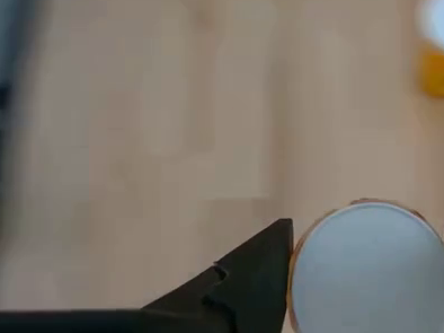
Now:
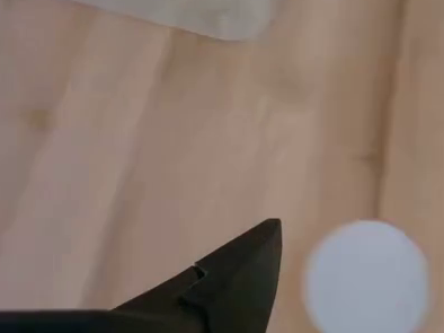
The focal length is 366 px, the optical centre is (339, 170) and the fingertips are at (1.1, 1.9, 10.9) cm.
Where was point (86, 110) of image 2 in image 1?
[232, 7]
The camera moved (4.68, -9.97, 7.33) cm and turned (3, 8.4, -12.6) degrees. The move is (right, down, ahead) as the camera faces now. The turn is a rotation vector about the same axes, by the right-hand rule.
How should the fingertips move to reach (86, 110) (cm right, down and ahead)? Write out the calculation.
Same point in image 1: (232, 7)
Lens distortion: small
Without the rotation = (232, 7) rotated by (-3, -8.4, 12.6) degrees = (213, -3)
Disparity in x = 213 − 86 = 127 px
Pixels from centre = 213 − 339 = -126 px
Depth = (focal length × move right − pixels from centre × move ahead) / disparity = (366 × 4.68 − (-126) × 7.33) / 127 = (1712.88 − (-923.58)) / 127 = 2636.46 / 127 = 20.8 cm
Right of the camera ≈ -14.6 cm
Down from the camera ≈ -3.4 cm
Offset = (right, down, depth) − fingertips = (-14.6, -3.4, 20.8) − (1.1, 1.9, 10.9) = (-15.7, -5.3, 9.9) cm
Between the fingers? no
